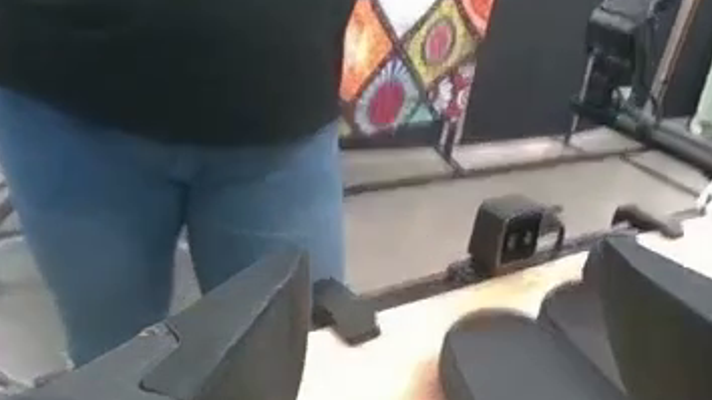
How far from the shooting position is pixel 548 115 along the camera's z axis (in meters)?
3.190

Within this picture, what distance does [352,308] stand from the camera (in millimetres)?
405

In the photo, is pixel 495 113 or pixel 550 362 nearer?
pixel 550 362

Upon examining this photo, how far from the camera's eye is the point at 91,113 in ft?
1.862

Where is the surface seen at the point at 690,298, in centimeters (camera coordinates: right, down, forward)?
(4.2, 1.2, 8.0)

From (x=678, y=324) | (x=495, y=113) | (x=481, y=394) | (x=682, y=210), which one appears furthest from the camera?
(x=495, y=113)

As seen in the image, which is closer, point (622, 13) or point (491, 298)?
point (491, 298)

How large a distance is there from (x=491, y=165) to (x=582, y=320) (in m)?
2.690

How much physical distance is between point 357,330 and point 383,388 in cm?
4.2

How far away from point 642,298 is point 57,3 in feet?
1.719

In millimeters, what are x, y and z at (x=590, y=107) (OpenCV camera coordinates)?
(332, -131, 897)

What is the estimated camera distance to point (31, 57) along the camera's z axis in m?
0.543

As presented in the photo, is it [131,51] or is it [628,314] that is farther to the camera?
[131,51]

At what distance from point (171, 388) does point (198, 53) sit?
0.514m

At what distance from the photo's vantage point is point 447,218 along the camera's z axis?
7.979 ft

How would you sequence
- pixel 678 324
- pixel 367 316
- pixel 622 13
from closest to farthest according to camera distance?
1. pixel 678 324
2. pixel 367 316
3. pixel 622 13

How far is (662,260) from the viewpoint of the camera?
0.092 m

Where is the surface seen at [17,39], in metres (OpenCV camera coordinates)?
(-0.275, -0.132, 0.538)

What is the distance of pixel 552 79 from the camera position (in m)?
3.071

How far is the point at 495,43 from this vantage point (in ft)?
9.053

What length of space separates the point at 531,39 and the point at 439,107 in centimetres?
54.6

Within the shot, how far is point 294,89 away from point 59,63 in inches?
7.72

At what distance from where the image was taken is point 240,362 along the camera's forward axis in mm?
73
